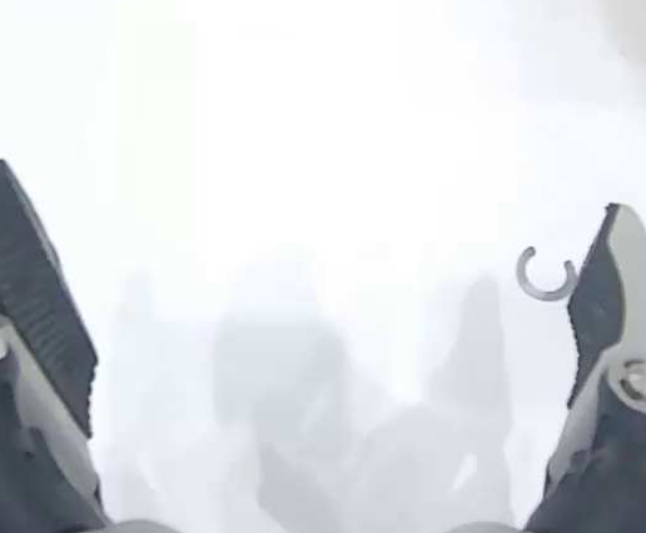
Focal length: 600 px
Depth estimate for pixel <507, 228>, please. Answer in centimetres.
It's 19.9 centimetres away.
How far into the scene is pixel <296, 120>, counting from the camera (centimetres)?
Roughly 22.2 centimetres from the viewpoint.
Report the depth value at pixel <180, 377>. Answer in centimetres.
Around 19.3 centimetres.
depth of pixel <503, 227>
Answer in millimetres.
Approximately 199 millimetres.
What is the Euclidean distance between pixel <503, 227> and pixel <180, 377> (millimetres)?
About 115 millimetres, straight-line.
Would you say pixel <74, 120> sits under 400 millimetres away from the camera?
Yes
